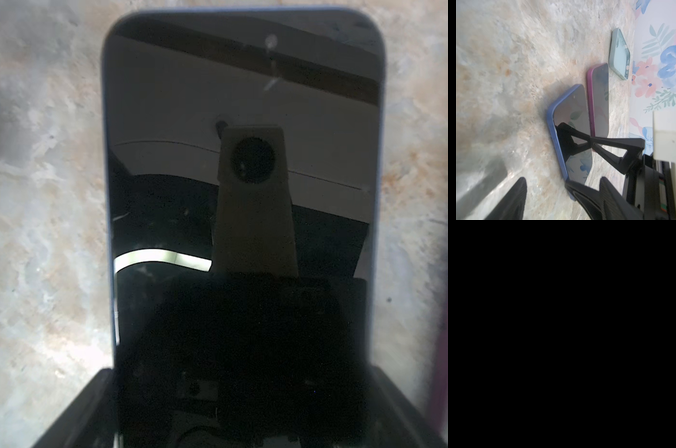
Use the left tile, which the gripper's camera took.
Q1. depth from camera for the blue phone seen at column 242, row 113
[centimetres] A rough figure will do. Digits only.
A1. 8

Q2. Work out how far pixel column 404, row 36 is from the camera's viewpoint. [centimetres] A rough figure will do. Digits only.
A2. 8

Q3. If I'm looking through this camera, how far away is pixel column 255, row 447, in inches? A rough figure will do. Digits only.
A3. 4

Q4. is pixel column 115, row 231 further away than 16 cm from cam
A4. no

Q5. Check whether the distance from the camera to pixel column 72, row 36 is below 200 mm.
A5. yes

